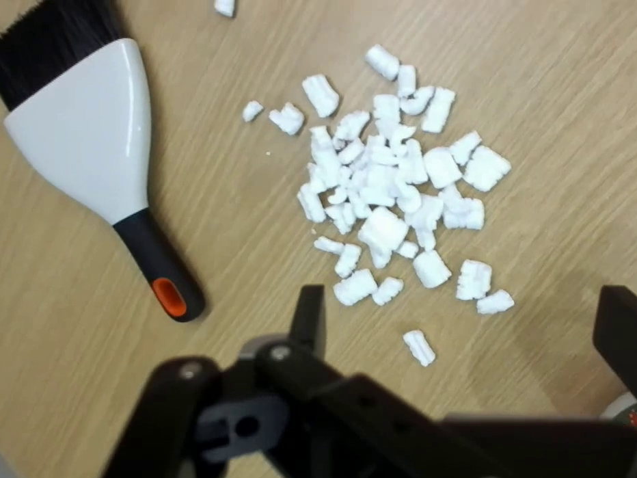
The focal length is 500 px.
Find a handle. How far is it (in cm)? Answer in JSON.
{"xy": [177, 289], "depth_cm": 42.3}
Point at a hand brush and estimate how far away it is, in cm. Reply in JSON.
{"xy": [61, 63], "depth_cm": 40.8}
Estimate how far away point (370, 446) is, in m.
0.081
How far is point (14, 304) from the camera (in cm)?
50.4
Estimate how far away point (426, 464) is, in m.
0.074
